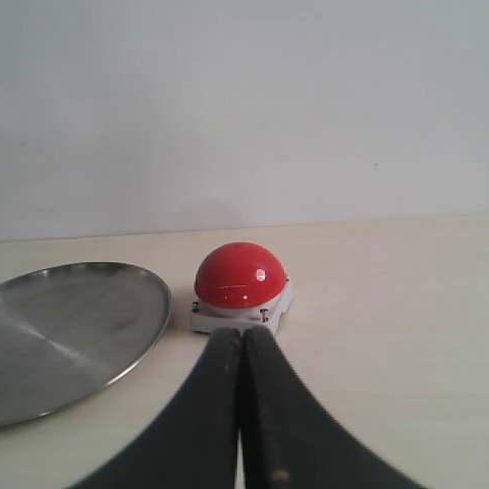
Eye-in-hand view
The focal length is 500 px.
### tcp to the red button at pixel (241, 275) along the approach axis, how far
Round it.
0.32 meters or so.

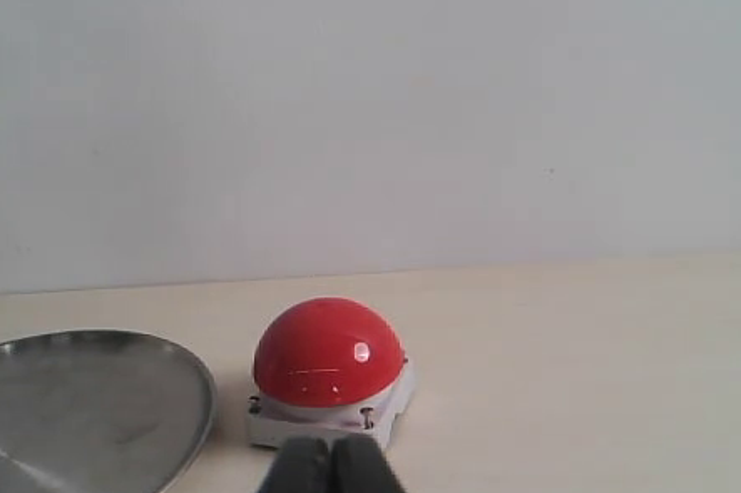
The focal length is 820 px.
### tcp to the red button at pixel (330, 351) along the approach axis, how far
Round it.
0.32 meters or so.

